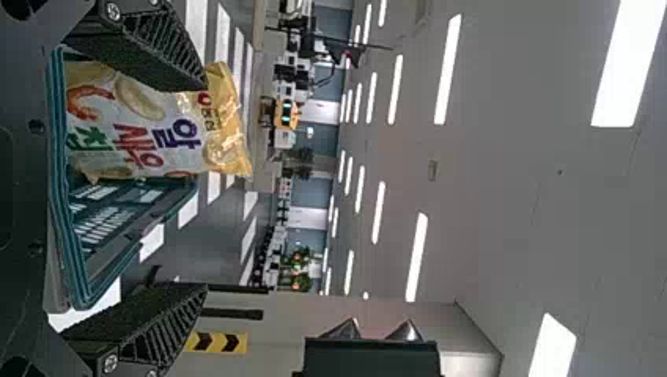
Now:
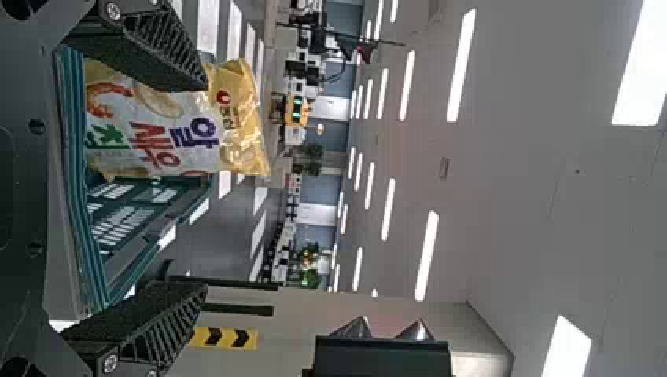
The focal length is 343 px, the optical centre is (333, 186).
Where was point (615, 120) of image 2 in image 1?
[594, 122]
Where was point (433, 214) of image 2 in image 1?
[422, 216]
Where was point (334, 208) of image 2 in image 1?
[325, 211]
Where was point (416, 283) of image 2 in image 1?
[406, 285]
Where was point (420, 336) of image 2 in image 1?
[410, 337]
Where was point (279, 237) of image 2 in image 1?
[269, 242]
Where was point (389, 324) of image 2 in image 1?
[379, 325]
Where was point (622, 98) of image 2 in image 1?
[600, 100]
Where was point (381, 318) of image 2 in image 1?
[371, 319]
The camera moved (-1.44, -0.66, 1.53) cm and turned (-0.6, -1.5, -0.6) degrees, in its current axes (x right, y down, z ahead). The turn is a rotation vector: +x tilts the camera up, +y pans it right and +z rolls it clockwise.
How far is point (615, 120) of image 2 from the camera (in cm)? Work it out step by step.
In image 1: (594, 122)
Lens distortion: small
Corrected for the turn = (594, 122) rotated by (0.6, 1.5, 0.6) degrees = (610, 120)
Parallax in x = 610 - 615 = -5 px, too small to triangulate
Depth by eye ≈ 186.5 cm
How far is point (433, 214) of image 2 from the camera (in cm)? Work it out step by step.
In image 1: (422, 216)
Lens distortion: small
Corrected for the turn = (422, 216) rotated by (0.6, 1.5, 0.6) degrees = (431, 214)
Parallax in x = 431 - 433 = -2 px, too small to triangulate
Depth by eye ≈ 434.7 cm
